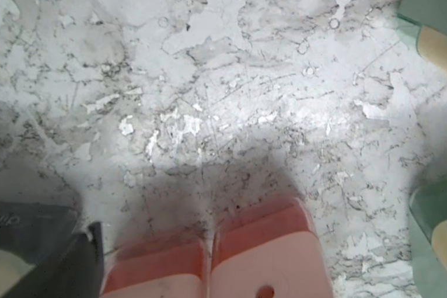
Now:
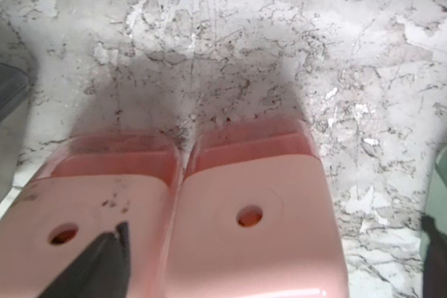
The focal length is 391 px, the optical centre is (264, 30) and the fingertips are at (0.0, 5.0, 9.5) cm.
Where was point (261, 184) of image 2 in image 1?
[269, 266]
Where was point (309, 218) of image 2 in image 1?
[309, 288]
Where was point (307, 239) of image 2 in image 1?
out of view
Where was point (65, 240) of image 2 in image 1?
out of view
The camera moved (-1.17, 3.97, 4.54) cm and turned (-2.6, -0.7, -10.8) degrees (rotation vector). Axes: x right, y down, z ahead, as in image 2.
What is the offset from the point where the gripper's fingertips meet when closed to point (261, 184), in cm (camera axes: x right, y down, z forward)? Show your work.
Match in image 1: (269, 266)
Lens distortion: small, but non-square pixels can throw off triangulation
Depth by eye ≈ 13.1 cm
Right of the camera ≈ -0.1 cm
Down from the camera ≈ 4.9 cm
From the fingertips = (right, down, depth) - fingertips = (-0.1, 4.9, 13.1) - (0.0, 5.0, 9.5) = (-0.1, -0.1, 3.6) cm
Would closing now pinch that exact spot? no
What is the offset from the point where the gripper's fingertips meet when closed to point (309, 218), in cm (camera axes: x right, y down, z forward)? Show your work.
Match in image 1: (309, 288)
Lens distortion: small, but non-square pixels can throw off triangulation
Depth by eye ≈ 11.8 cm
Right of the camera ≈ 1.3 cm
Down from the camera ≈ 5.3 cm
From the fingertips = (right, down, depth) - fingertips = (1.3, 5.3, 11.8) - (0.0, 5.0, 9.5) = (1.3, 0.3, 2.3) cm
Would closing now pinch that exact spot? no
